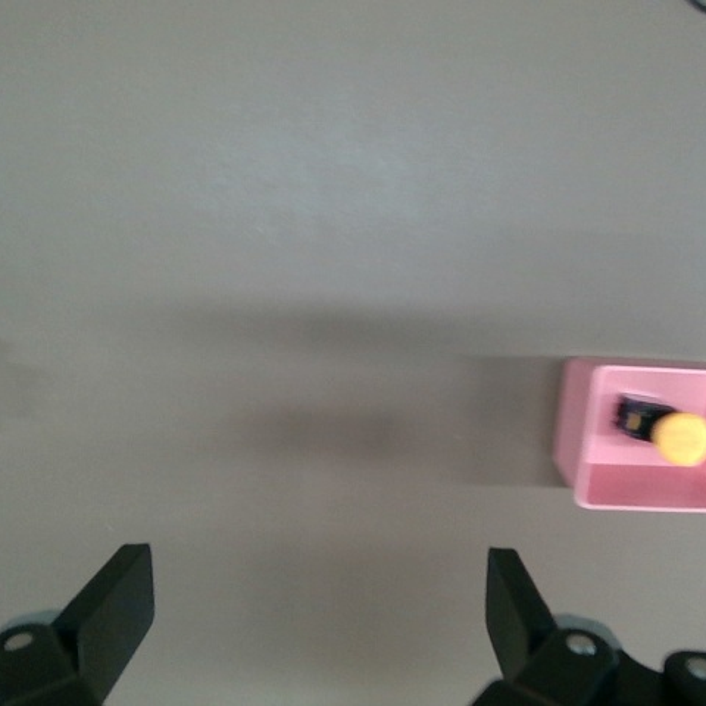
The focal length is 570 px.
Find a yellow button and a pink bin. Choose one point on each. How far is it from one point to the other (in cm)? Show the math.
Yellow button: at (684, 437), depth ≈ 39.9 cm
Pink bin: at (615, 471), depth ≈ 47.4 cm
Difference across the image ≈ 4.2 cm
Depth difference = 47.4 - 39.9 = 7.5 cm
Straight-line distance = √(difference across the image² + depth difference²) = √(4.2² + 7.5²) = 8.6 cm
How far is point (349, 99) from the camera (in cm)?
42.3
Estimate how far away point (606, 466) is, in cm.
48.3
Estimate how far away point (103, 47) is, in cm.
40.9
